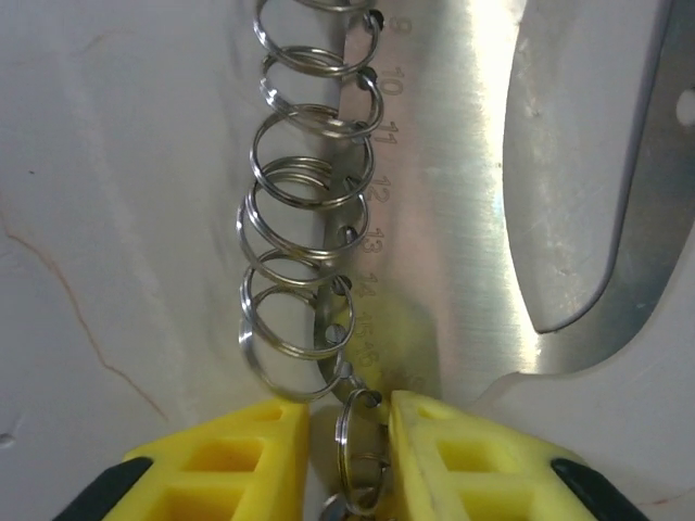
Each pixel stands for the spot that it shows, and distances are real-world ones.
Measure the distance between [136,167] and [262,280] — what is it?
33mm

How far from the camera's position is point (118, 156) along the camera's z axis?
0.266ft

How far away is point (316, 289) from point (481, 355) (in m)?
0.04

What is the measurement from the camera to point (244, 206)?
0.09m

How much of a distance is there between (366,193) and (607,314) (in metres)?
0.06

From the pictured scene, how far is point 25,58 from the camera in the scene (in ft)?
0.25

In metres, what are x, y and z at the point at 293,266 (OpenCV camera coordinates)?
(-0.011, 0.001, 0.088)

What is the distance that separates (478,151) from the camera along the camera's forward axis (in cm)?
8.8

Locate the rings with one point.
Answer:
(310, 185)

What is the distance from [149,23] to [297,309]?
0.06m

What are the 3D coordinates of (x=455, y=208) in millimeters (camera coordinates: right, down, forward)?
(23, -11, 89)

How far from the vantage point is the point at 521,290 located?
9.4 centimetres

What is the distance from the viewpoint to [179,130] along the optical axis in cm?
8.1

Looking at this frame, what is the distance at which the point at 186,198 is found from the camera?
84 millimetres

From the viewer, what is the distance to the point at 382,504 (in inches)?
3.64
